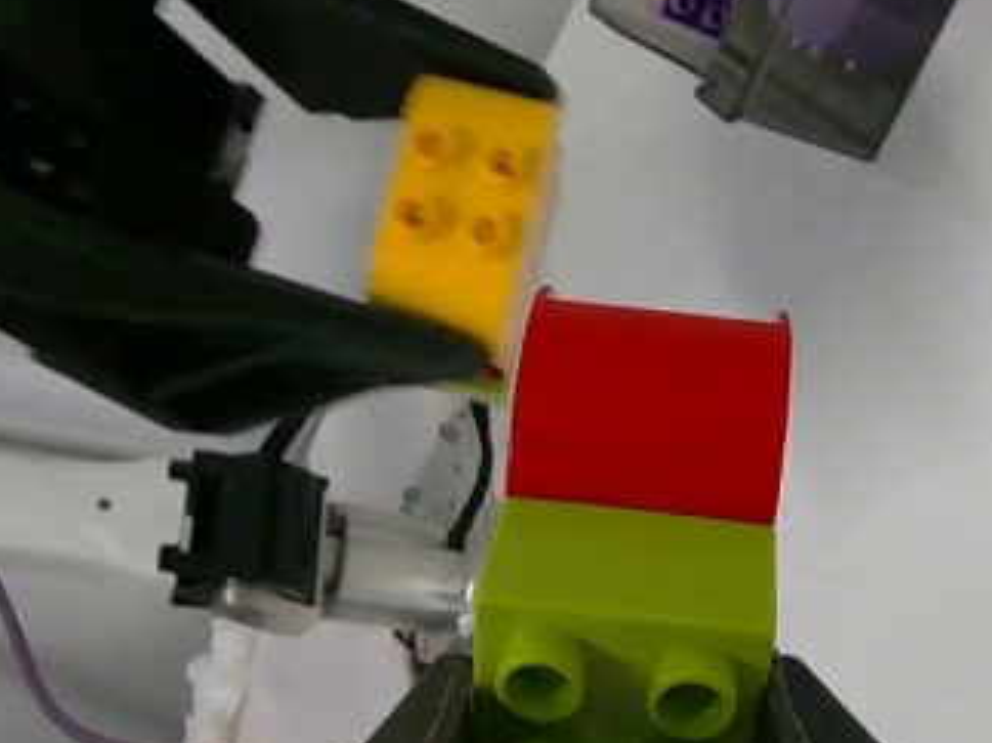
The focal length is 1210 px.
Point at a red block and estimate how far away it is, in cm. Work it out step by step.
Pixel: (643, 412)
Endpoints: (514, 393), (789, 423)
Span in pixels = sqrt((789 - 514)^2 + (423 - 393)^2) = 277 px
Physical span: about 3.2 cm
Depth = focal length * physical span / span in pixels = 1210 * 3.2 / 277 = 14.0 cm
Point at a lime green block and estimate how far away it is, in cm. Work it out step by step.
Pixel: (624, 621)
Endpoints: (477, 655), (764, 686)
Span in pixels = sqrt((764 - 477)^2 + (686 - 655)^2) = 289 px
Physical span: about 3.1 cm
Depth = focal length * physical span / span in pixels = 1210 * 3.1 / 289 = 13.0 cm
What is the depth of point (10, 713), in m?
1.291
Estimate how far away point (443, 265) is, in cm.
26.6
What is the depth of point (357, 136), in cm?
86.3
